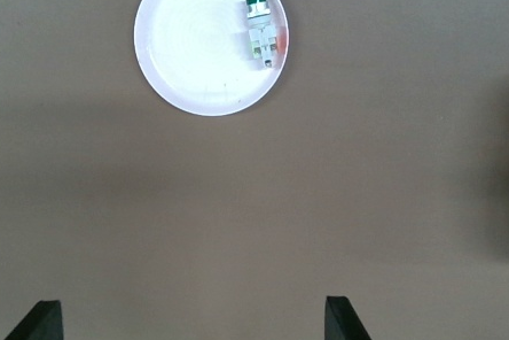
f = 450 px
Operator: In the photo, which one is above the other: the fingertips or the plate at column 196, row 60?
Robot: the plate at column 196, row 60
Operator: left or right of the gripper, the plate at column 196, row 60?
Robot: left
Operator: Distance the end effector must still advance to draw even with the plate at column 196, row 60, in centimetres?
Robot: 40.2
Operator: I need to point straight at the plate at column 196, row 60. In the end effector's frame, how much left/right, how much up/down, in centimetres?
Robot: 2.6 left; 12.6 up
